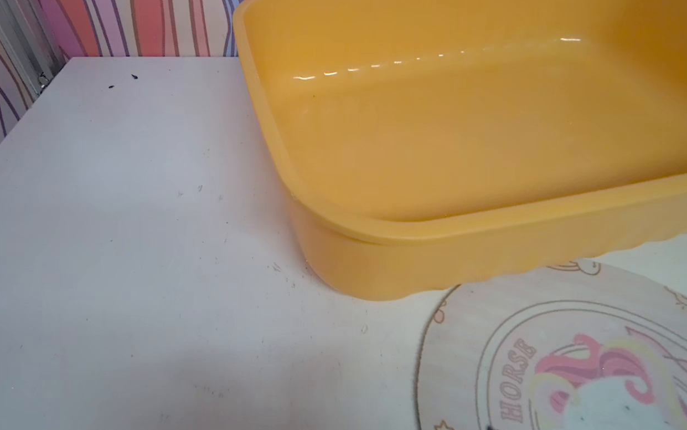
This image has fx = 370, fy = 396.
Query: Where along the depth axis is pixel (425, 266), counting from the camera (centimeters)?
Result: About 16.0 centimeters.
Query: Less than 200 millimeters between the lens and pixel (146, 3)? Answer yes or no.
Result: No
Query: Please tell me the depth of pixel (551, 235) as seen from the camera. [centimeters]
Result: Around 17.4 centimeters.
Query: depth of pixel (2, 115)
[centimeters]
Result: 32.8 centimeters, roughly.
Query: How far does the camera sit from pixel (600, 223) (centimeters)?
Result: The depth is 18.0 centimeters.
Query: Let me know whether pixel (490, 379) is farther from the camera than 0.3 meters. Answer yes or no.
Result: No
